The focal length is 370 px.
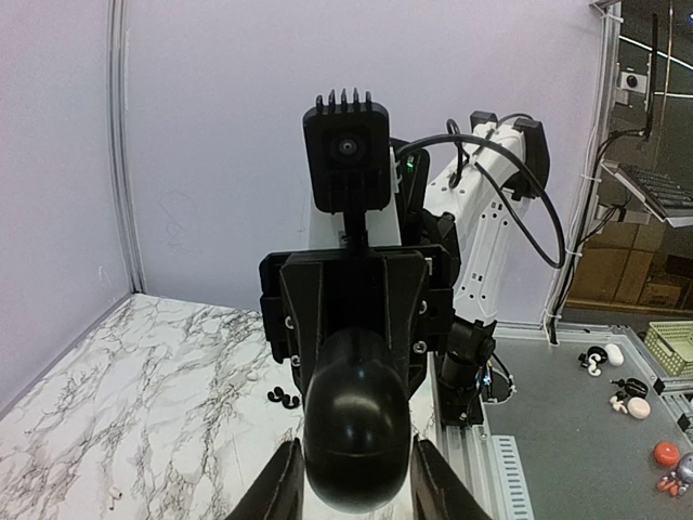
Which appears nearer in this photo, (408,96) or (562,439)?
(562,439)

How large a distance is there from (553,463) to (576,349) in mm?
340

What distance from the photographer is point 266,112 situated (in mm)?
659

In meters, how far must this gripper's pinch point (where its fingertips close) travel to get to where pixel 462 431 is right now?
0.48

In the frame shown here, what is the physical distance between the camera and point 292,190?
71.9 centimetres

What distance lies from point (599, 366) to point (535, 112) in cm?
53.2

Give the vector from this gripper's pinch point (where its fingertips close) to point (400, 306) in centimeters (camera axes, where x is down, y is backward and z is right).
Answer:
(-3.7, -5.8, 1.9)

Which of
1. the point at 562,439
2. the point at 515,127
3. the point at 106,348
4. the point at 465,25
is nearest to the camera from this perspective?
the point at 515,127

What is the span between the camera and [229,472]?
410mm

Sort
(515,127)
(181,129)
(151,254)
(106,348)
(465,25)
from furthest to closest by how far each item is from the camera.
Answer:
(151,254)
(181,129)
(106,348)
(465,25)
(515,127)

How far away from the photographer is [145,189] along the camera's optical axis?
75.3cm

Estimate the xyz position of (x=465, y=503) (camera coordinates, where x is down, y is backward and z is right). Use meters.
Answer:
(0.047, -0.060, 0.022)

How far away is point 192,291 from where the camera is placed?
852 mm

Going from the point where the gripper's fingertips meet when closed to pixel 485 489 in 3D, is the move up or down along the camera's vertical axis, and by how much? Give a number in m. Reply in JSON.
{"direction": "down", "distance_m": 0.242}

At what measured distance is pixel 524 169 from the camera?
0.38m

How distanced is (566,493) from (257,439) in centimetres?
44.8

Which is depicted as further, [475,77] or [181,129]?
[181,129]

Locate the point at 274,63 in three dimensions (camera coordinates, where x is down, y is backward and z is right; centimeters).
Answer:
(-39.1, -61.7, -15.1)

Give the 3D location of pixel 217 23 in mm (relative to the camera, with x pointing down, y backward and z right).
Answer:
(-491, -589, -274)

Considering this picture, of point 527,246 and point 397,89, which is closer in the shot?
point 397,89

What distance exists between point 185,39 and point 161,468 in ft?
2.56

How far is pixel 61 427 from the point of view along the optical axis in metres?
0.41

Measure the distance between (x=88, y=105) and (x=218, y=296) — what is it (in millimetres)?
545

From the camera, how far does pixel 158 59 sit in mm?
627

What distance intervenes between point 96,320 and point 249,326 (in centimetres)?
36.8

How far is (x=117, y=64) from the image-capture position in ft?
2.03

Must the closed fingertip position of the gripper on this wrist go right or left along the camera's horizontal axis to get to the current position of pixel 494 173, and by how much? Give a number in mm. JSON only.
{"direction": "right", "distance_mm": 151}
